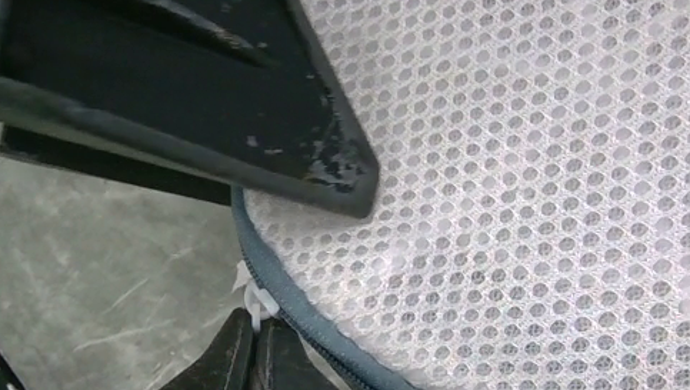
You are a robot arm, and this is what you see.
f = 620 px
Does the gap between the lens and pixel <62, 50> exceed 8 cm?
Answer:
Yes
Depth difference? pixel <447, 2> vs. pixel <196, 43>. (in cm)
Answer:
3.2
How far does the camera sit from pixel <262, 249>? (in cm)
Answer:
12.9
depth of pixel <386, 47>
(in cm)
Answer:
14.4
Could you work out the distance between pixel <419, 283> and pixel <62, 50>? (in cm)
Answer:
7.7
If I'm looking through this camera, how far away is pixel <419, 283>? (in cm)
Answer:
12.3
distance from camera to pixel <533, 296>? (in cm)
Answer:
11.7
